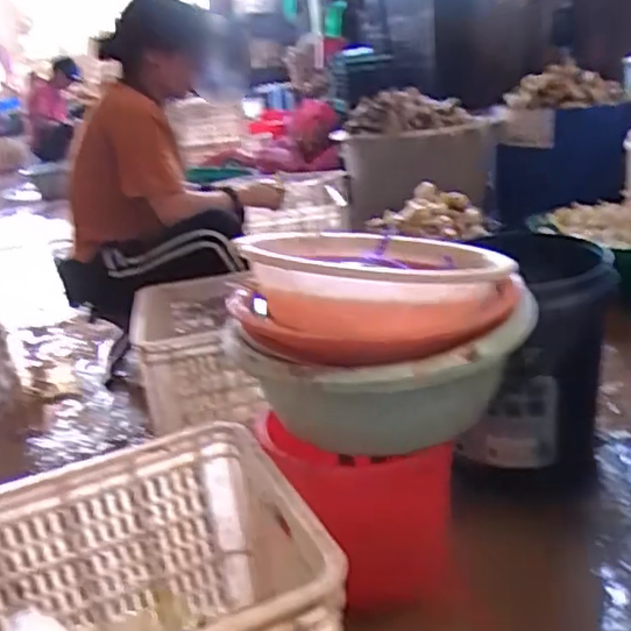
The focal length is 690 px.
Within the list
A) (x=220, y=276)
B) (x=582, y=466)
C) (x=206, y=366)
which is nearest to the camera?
(x=582, y=466)

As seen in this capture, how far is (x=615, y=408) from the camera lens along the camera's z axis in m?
1.323

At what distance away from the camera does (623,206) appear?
2064mm

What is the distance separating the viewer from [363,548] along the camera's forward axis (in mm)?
863

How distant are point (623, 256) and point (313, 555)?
140.9 cm

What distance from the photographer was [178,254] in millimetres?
1642

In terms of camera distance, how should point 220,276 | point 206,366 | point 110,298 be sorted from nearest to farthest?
1. point 206,366
2. point 220,276
3. point 110,298

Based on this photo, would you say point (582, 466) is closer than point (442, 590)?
No

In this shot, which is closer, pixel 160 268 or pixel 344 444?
pixel 344 444

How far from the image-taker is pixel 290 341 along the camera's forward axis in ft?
2.648

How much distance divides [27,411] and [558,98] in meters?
2.076

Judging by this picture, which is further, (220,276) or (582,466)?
(220,276)

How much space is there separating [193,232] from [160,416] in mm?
469

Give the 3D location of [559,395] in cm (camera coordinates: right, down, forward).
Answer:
(37.6, 12.3, 106.3)

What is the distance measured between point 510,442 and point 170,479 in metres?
0.553

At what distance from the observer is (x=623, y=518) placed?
3.507ft

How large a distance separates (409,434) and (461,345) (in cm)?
12.4

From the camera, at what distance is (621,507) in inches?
42.72

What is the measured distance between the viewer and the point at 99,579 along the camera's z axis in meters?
0.906

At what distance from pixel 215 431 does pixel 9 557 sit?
0.927 feet

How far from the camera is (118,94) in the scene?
5.728 ft

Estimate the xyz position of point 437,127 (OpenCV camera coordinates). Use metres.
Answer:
(0.481, -0.744, 2.726)

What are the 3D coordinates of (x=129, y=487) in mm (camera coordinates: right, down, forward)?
(-235, 217, 884)
